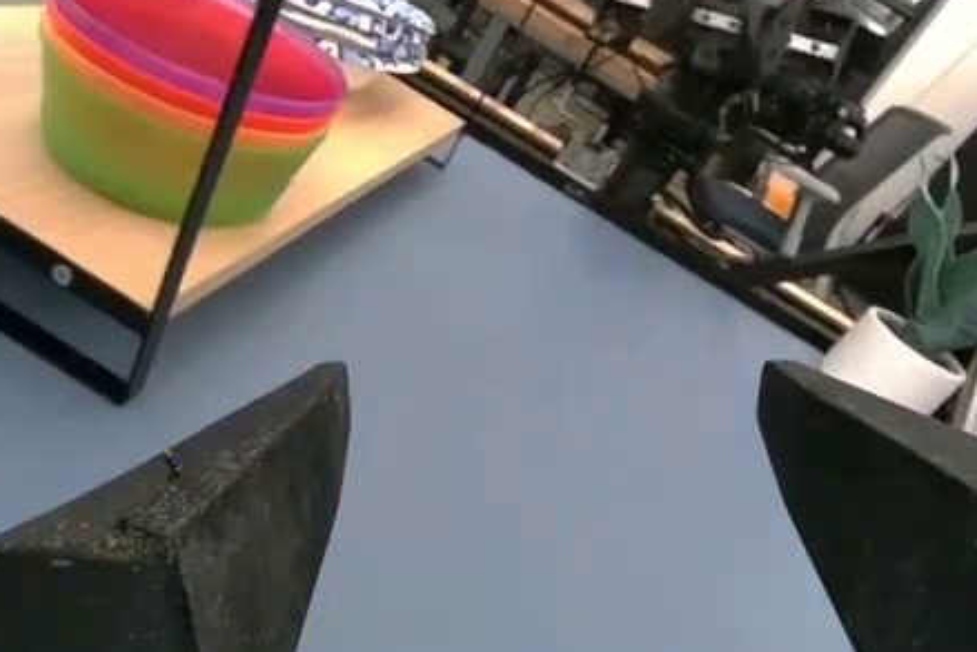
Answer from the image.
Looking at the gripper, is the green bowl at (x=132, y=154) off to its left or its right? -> left
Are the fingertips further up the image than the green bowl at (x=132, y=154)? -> no
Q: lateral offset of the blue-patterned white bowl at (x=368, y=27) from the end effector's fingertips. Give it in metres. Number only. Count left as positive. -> +0.094
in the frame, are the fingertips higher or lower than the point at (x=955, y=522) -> higher
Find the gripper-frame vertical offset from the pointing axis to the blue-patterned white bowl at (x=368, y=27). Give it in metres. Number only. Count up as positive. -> +0.044
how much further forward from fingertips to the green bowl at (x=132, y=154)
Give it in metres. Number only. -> 0.183
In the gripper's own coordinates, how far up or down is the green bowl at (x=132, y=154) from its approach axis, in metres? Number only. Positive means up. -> +0.002
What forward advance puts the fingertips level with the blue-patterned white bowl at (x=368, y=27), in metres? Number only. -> 0.408
